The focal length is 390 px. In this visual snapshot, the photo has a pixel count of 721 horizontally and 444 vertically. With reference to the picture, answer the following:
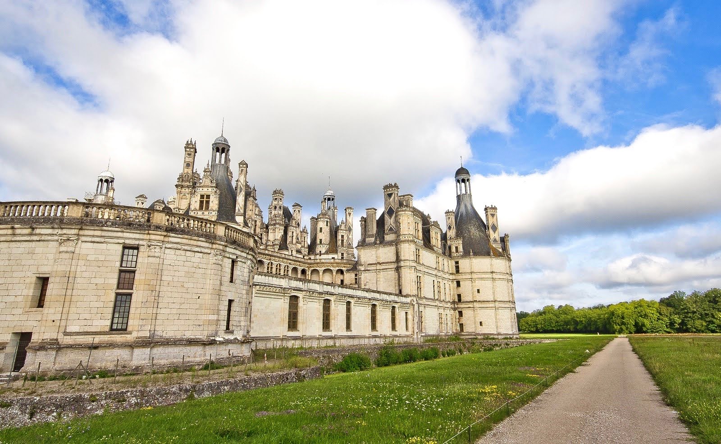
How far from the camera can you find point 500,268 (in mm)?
62688

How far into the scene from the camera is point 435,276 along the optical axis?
56.5 meters

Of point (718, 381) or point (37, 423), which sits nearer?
point (37, 423)

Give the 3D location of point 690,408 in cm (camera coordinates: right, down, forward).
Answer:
(942, 532, 1102)

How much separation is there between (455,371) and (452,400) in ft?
26.1

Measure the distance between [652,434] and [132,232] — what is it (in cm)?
1941

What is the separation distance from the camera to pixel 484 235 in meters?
64.4

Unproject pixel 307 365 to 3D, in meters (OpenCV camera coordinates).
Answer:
(-2.81, 7.62, 20.53)

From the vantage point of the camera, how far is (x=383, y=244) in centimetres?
5197

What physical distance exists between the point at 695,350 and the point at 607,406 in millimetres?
25285

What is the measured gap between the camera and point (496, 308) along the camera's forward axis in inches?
2375

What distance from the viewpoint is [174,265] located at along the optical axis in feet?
57.9

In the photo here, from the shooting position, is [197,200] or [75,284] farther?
[197,200]

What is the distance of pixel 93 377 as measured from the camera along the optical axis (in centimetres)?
1481

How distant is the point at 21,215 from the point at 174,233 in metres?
5.86

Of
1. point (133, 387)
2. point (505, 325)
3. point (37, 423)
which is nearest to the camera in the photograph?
point (37, 423)

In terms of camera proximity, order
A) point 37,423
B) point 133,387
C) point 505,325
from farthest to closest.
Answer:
point 505,325 → point 133,387 → point 37,423

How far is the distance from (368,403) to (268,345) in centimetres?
1887

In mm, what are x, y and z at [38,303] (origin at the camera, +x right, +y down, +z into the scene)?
(-12971, 3272, 15586)

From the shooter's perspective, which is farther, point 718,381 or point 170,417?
point 718,381

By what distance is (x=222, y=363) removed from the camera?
1864cm

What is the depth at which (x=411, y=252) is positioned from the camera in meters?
49.7

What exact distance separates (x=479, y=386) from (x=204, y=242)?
13863mm
